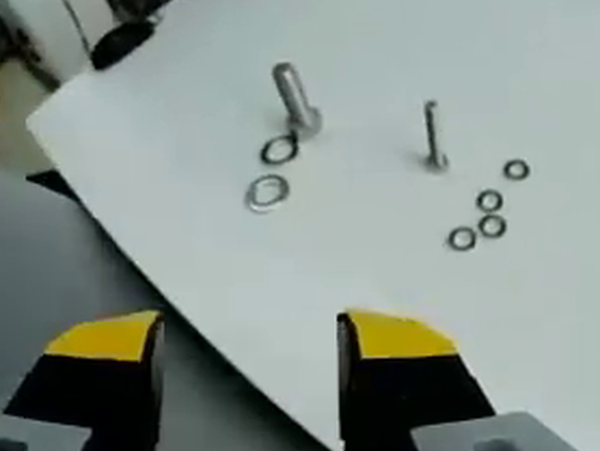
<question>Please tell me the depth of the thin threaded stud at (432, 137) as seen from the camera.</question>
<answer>30.0 centimetres</answer>
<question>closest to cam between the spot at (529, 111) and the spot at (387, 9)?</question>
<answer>the spot at (529, 111)</answer>
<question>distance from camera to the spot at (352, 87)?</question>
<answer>40.6 centimetres</answer>
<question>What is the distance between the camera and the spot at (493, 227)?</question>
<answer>28.4 centimetres</answer>
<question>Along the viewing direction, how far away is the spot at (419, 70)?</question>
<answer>39.1 centimetres</answer>
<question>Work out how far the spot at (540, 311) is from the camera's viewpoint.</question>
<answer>24.3 centimetres</answer>
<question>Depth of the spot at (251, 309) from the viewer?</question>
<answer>30.5 centimetres</answer>
